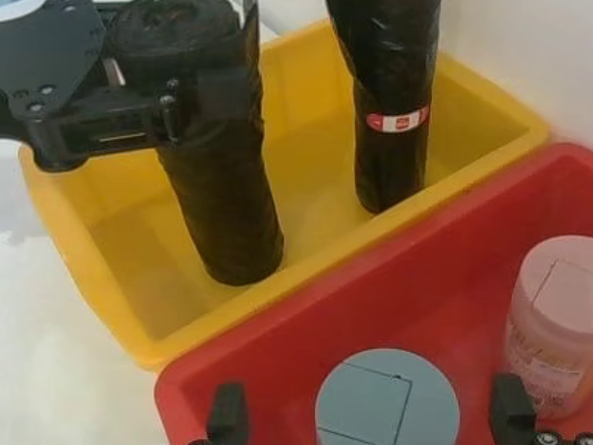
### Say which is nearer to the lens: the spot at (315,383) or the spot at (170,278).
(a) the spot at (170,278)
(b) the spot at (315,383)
b

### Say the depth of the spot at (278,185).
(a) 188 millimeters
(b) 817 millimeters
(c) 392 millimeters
c

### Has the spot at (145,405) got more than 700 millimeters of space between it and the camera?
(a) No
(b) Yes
a

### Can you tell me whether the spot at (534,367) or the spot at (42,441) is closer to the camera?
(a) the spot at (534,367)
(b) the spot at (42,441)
a

